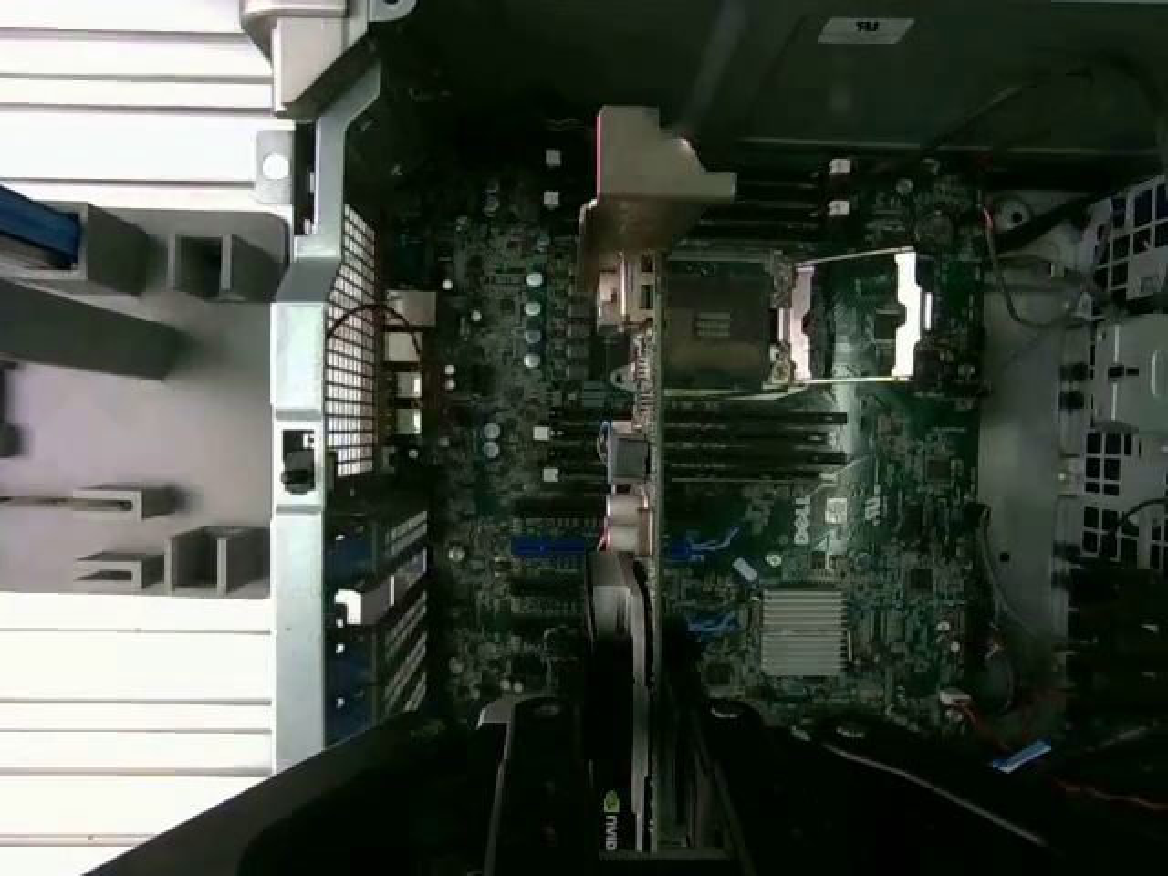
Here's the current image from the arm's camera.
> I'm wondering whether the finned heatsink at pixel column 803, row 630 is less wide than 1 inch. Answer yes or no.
No
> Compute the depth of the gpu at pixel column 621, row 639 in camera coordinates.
Around 6 inches
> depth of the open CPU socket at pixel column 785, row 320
Around 14 inches
